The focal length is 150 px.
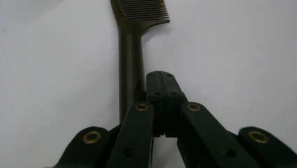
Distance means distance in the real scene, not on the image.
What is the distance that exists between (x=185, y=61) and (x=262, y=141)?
8.5 centimetres

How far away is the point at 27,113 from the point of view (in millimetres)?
114

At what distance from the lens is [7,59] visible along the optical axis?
0.129m

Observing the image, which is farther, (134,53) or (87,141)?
(134,53)

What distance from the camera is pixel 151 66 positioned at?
12.7 centimetres

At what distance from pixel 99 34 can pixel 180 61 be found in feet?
0.251

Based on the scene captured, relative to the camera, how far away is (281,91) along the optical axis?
120mm

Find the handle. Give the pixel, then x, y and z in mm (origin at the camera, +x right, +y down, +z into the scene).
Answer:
[130, 70], at (-12, -9, 101)

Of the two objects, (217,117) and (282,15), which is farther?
(282,15)

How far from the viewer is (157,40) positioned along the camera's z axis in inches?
5.34

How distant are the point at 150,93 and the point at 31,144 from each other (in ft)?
0.314

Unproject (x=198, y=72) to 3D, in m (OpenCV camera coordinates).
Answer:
(0.041, -0.010, 0.126)

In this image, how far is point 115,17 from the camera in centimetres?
13.2

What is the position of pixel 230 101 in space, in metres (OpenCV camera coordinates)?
(0.064, 0.013, 0.118)

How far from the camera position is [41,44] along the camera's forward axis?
0.134 meters

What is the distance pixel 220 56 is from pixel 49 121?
0.146 meters

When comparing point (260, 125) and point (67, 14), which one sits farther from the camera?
point (67, 14)

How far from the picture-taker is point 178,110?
78 mm
